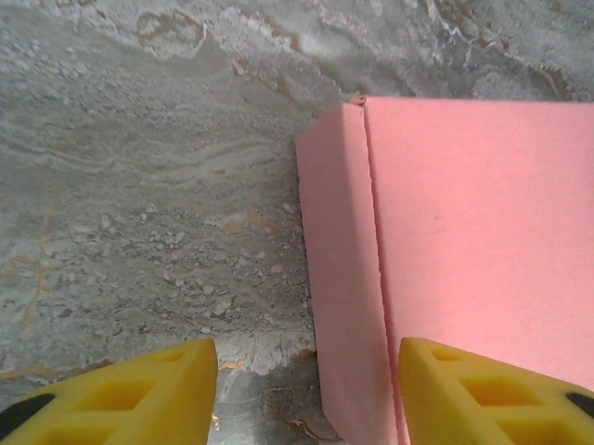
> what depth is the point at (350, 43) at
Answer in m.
0.146 m
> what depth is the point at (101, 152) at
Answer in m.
0.112 m
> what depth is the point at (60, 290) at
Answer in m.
0.106 m
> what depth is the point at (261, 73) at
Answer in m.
0.132 m
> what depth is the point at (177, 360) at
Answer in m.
0.078 m
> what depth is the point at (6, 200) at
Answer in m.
0.102 m
